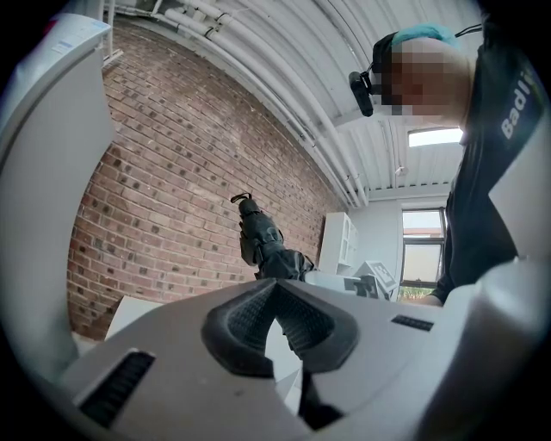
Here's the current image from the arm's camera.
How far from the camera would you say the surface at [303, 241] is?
147.3 centimetres.
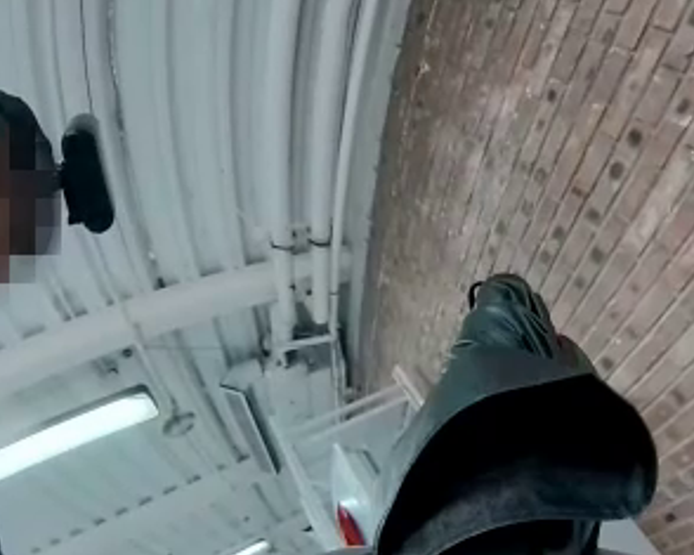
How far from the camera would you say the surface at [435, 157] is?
120.3 centimetres.
